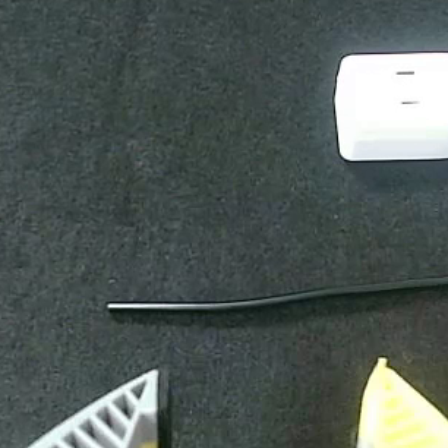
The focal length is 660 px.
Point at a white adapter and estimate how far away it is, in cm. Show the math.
Position in the image: (428, 104)
Edge pixels: (428, 53), (431, 158)
Apparent span = √((431 - 428)² + (158 - 53)²) = 105 px
True span ≈ 3.3 cm
Depth = focal length · true span / apparent span = 660 · 3.3 / 105 = 20.7 cm
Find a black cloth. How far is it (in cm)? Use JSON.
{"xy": [15, 131], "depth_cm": 23.2}
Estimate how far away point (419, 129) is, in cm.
20.3
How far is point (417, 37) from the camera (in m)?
0.236
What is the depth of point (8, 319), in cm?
20.2
